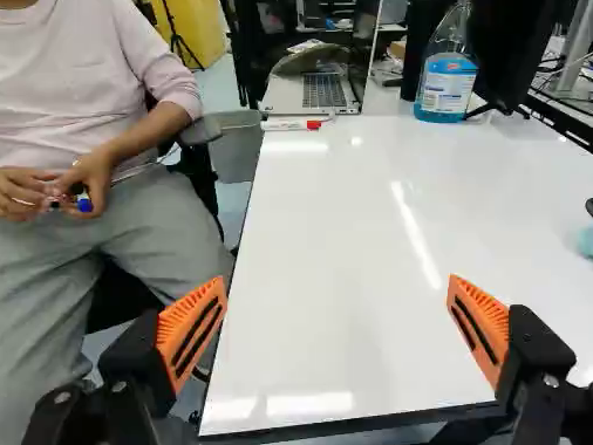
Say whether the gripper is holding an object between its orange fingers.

No, it is empty.

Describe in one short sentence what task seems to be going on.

The gripper is open over a mostly clear white table while a seated person holds small items, so a task may be about to start.

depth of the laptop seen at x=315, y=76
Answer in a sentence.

Its depth is about 31.7 inches.

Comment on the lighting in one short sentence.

The scene is brightly lit, with light reflections visible on the glossy tabletop.

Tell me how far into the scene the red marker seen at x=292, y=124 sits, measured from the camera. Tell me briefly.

Approximately 22.3 inches.

